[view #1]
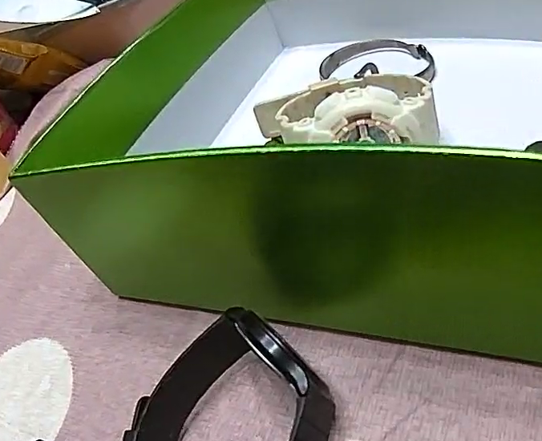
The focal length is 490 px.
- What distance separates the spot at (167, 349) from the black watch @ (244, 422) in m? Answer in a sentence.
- The segment joining the spot at (167, 349) and the black watch @ (244, 422) has a length of 0.047 metres.
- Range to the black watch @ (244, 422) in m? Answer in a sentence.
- The camera is separated from the black watch @ (244, 422) by 0.142 metres.
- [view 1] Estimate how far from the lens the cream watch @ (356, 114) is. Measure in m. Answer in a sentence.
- Seen from the camera, the cream watch @ (356, 114) lies at a depth of 0.165 metres.
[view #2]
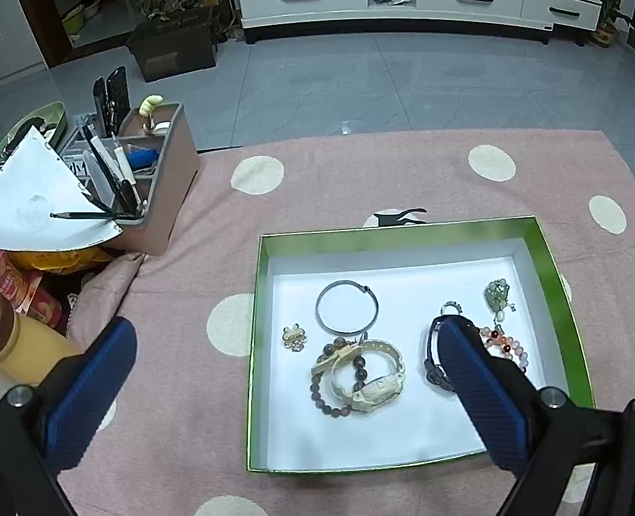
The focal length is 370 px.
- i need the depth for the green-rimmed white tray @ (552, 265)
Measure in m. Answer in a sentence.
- The green-rimmed white tray @ (552, 265) has a depth from the camera of 0.301 metres.
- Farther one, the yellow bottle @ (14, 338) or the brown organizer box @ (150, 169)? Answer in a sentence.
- Of the yellow bottle @ (14, 338) and the brown organizer box @ (150, 169), the more distant from the viewpoint is the brown organizer box.
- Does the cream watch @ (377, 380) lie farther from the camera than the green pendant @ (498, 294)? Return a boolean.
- false
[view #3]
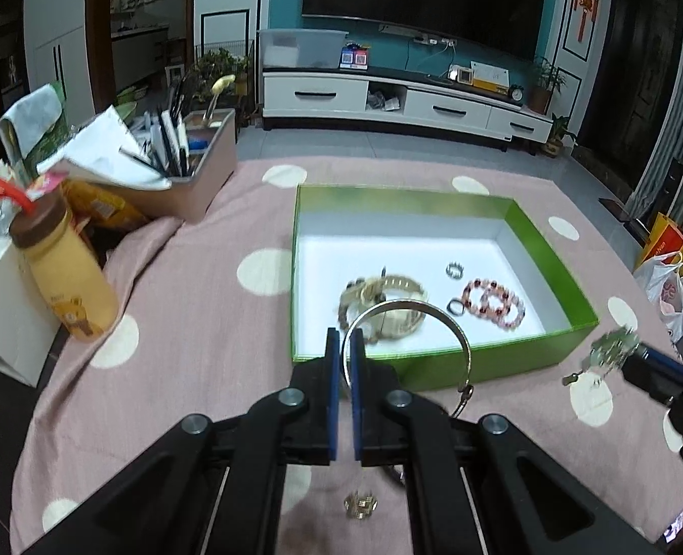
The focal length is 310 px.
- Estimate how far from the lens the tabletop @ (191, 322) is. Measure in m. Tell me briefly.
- The depth of the tabletop @ (191, 322) is 0.274 metres.
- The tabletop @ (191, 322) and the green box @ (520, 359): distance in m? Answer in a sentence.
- The estimated distance from the green box @ (520, 359) to the tabletop @ (191, 322) is 0.302 metres.
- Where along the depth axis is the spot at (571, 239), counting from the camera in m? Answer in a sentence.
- The distance between the lens and the spot at (571, 239) is 0.436 metres.
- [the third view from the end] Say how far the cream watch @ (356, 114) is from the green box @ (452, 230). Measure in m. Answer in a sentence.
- As the crow flies, the cream watch @ (356, 114) to the green box @ (452, 230) is 0.078 metres.
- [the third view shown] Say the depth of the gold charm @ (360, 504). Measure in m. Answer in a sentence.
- The range from the camera to the gold charm @ (360, 504) is 0.171 metres.
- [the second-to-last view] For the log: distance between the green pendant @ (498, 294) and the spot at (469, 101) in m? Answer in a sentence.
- A straight line from the green pendant @ (498, 294) to the spot at (469, 101) would be 1.179 metres long.
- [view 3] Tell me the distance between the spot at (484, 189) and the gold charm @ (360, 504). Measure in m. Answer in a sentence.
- Taking depth into account, the spot at (484, 189) and the gold charm @ (360, 504) are 0.517 metres apart.
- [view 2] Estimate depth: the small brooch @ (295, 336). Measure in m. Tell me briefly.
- The small brooch @ (295, 336) is at a depth of 0.353 metres.
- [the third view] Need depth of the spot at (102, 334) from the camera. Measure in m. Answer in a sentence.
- The spot at (102, 334) lies at roughly 0.241 metres from the camera.
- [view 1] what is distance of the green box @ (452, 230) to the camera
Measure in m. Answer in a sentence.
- The camera sees the green box @ (452, 230) at a depth of 0.098 metres.
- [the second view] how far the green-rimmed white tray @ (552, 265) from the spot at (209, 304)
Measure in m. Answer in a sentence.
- The Euclidean distance from the green-rimmed white tray @ (552, 265) to the spot at (209, 304) measures 0.346 metres.
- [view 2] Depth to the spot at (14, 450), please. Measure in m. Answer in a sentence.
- Along the camera's viewing axis, the spot at (14, 450) is 0.046 metres out.
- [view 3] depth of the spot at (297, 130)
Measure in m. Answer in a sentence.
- The camera is separated from the spot at (297, 130) by 1.714 metres.
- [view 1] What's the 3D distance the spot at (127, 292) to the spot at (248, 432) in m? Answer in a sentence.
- The spot at (248, 432) lies at a distance from the spot at (127, 292) of about 0.082 metres.
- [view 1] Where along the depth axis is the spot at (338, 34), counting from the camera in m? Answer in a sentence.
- The spot at (338, 34) lies at roughly 0.293 metres from the camera.
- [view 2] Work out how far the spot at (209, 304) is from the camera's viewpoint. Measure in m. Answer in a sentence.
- The estimated depth of the spot at (209, 304) from the camera is 0.379 metres.
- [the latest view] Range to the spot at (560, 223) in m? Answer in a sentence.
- Looking through the camera, the spot at (560, 223) is about 0.468 metres away.
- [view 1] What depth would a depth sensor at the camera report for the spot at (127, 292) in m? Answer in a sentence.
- Looking through the camera, the spot at (127, 292) is about 0.193 metres away.
